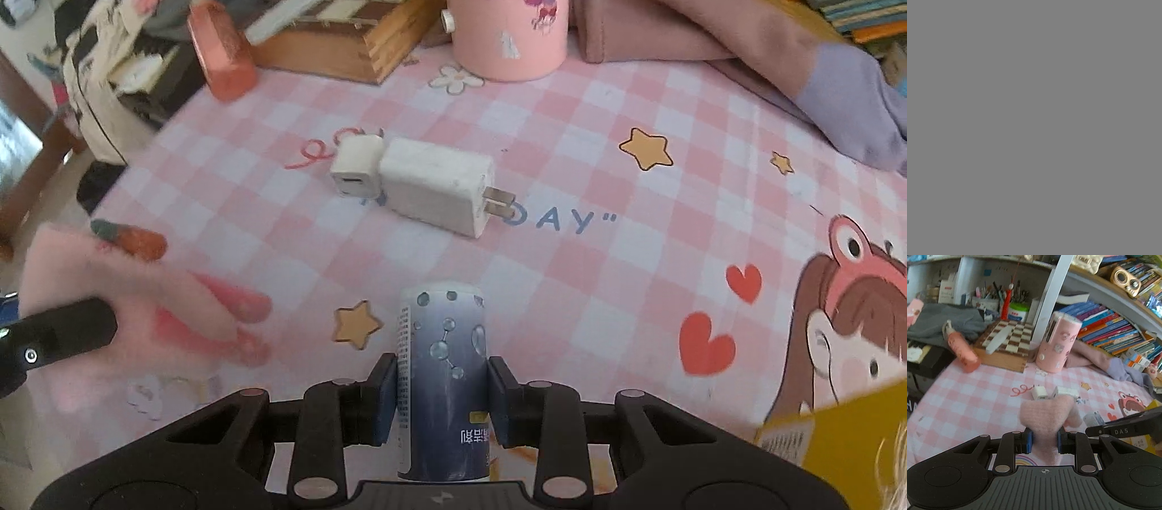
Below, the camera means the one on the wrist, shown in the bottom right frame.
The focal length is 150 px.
The pink checked mat seen at (967, 396) farther than the fluffy pink glove seen at (1047, 412) by (mm)? Return JSON. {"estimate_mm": 160}
Give me the range from the camera to the surface at (1038, 439). In mm, please. Return JSON. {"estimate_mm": 113}
I need to know which is nearer the camera, the surface at (945, 305) or the surface at (1128, 434). Return JSON. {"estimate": "surface at (1128, 434)"}
Which is farther out, the surface at (1020, 271) or the surface at (1086, 442)? Return JSON. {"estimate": "surface at (1020, 271)"}
For this image, determine the depth of the surface at (1123, 291). In mm, please. Return JSON. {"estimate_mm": 378}
What's the camera's distance to the surface at (954, 319) (mm)? Return JSON. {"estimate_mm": 363}
